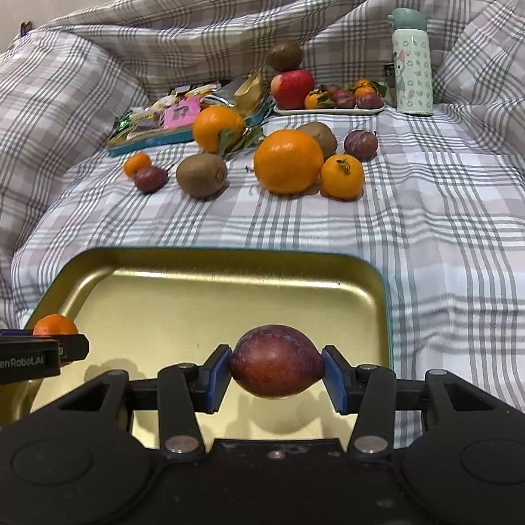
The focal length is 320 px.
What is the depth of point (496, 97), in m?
0.33
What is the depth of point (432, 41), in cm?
39.6
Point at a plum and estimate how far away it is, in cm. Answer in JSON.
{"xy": [276, 360], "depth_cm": 11.9}
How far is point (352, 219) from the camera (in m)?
0.29
